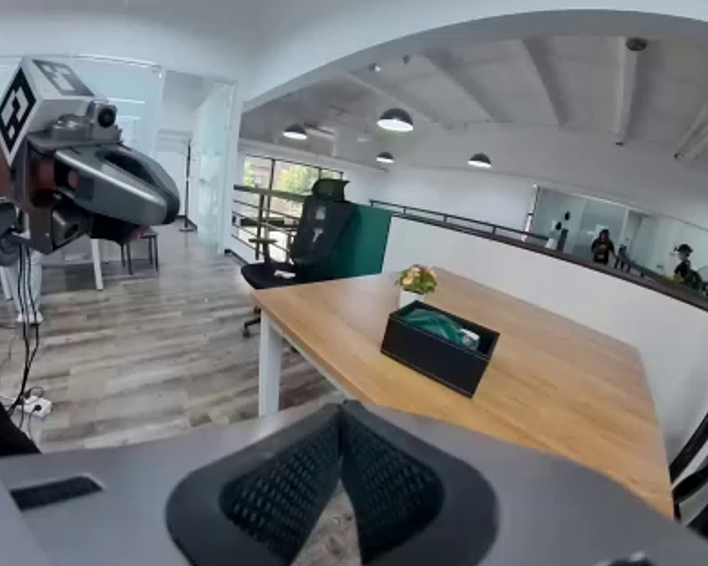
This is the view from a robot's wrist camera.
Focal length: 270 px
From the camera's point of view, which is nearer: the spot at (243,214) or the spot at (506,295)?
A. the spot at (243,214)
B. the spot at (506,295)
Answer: B. the spot at (506,295)
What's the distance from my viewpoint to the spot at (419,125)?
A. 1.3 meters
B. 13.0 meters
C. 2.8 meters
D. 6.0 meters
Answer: D. 6.0 meters
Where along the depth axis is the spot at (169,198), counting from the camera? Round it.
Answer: 0.2 meters
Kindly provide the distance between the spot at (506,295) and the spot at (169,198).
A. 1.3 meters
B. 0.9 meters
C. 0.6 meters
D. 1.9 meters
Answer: A. 1.3 meters
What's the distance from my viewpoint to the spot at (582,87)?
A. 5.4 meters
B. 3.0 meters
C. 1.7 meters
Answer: B. 3.0 meters
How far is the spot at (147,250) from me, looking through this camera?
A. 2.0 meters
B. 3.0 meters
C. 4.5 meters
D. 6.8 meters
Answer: B. 3.0 meters
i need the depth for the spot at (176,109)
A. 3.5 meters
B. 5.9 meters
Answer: A. 3.5 meters
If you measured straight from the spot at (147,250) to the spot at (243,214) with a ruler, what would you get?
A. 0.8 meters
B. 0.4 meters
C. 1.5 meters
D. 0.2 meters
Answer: C. 1.5 meters
